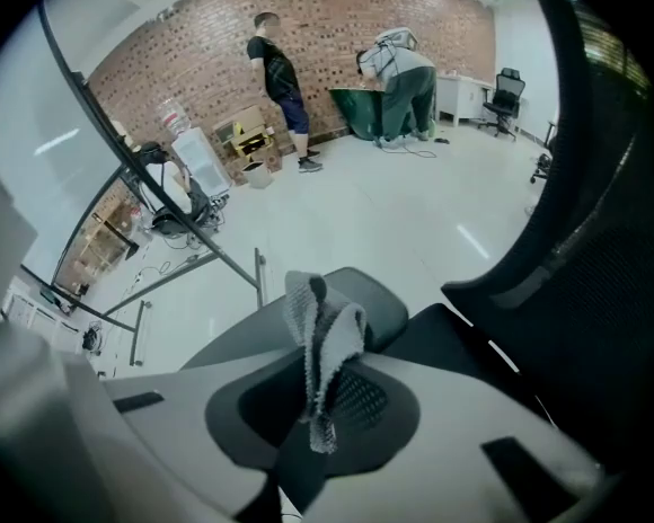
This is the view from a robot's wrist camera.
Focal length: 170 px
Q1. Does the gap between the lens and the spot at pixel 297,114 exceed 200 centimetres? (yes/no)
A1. No

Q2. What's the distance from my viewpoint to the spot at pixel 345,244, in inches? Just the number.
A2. 39.8

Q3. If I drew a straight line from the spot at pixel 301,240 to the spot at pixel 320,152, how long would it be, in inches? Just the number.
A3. 54.0

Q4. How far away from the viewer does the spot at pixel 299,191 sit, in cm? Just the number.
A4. 142.9

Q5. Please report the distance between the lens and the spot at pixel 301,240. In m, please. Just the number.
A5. 1.094

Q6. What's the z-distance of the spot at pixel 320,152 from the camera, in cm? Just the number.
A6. 182.2

